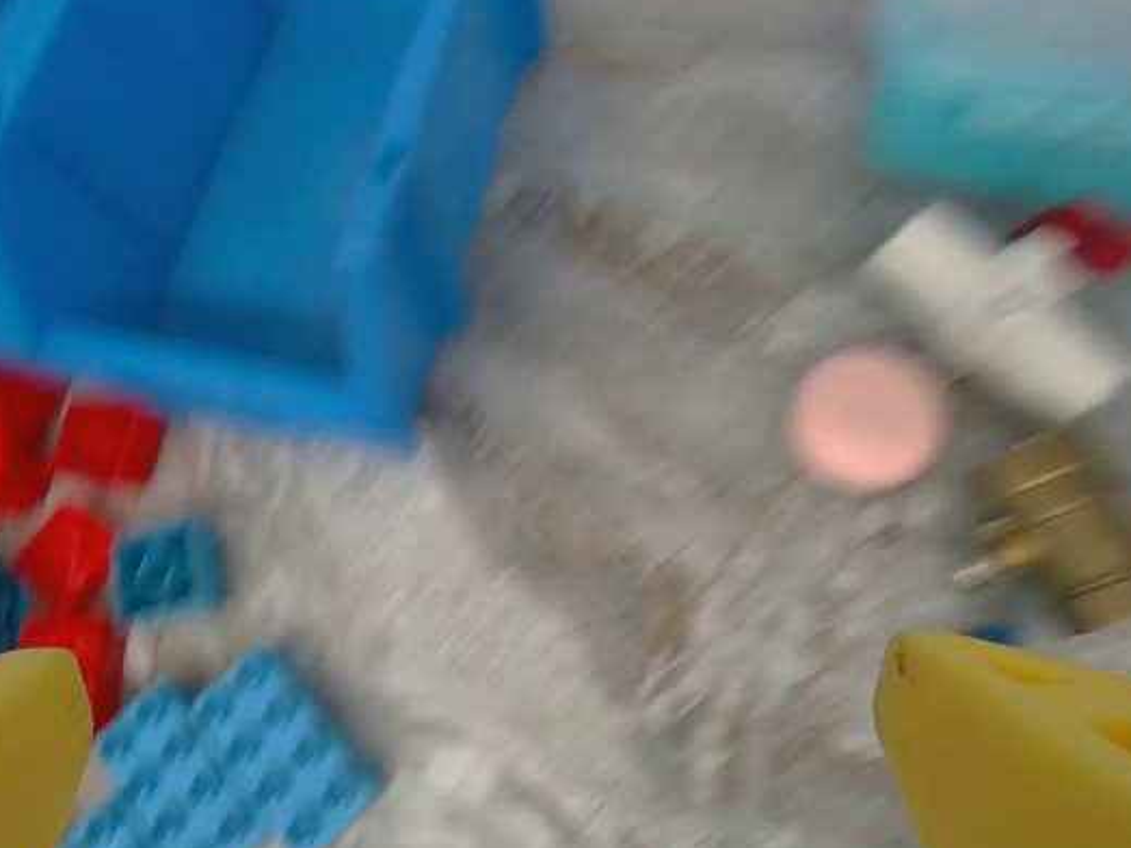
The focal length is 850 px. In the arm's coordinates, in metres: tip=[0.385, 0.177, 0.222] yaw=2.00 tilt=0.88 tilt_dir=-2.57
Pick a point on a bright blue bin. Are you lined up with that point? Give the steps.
Bright blue bin: pixel (206, 163)
Spot straight below the gripper: (593, 721)
Error right in the picture ≈ -0.154 m
Error up in the picture ≈ 0.237 m
Picture right, in the arm's axes = (cos(yaw), sin(yaw)) = (cos(2.00), sin(2.00)) = (-0.416, 0.909)
Picture up, in the arm's axes = (-sin(yaw), cos(yaw)) = (-0.909, -0.416)
Move = error right × picture right + error up × picture up = -0.154 × (-0.416, 0.909) + 0.237 × (-0.909, -0.416) = (-0.151, -0.239) m
Target = tip + move = (0.385, 0.177) + (-0.151, -0.239) = (0.234, -0.062) m
Distance to move = √((-0.151)² + (-0.239)²) = 0.283 m
Lined up (within 0.02 m)? 0.283 ≥ 0.02, so no
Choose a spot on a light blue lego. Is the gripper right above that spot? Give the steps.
Light blue lego: pixel (169, 570)
Spot straight below the gripper: (593, 721)
Error right in the picture ≈ -0.149 m
Error up in the picture ≈ 0.055 m
Picture right, in the arm's axes = (cos(yaw), sin(yaw)) = (cos(2.00), sin(2.00)) = (-0.416, 0.909)
Picture up, in the arm's axes = (-sin(yaw), cos(yaw)) = (-0.909, -0.416)
Move = error right × picture right + error up × picture up = -0.149 × (-0.416, 0.909) + 0.055 × (-0.909, -0.416) = (0.012, -0.158) m
Target = tip + move = (0.385, 0.177) + (0.012, -0.158) = (0.397, 0.019) m
Distance to move = √(0.012² + (-0.158)²) = 0.158 m
Lined up (within 0.02 m)? 0.158 ≥ 0.02, so no
